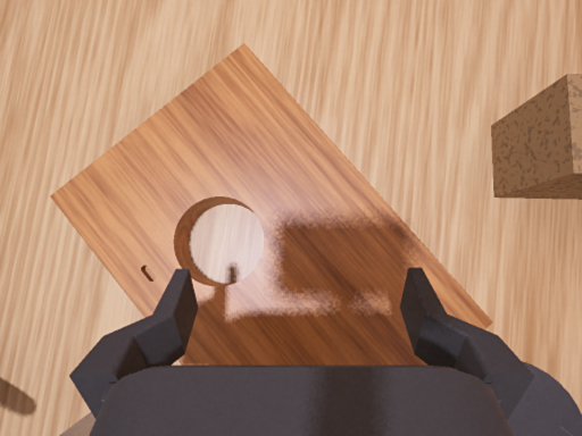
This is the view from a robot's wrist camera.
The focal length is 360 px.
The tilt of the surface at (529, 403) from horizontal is 0°.
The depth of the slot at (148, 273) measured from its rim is 0.6 cm.
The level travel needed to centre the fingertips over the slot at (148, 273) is 8.4 cm.
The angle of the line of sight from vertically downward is 7°.
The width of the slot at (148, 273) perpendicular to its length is 0.4 cm.
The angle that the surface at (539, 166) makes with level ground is 90°.
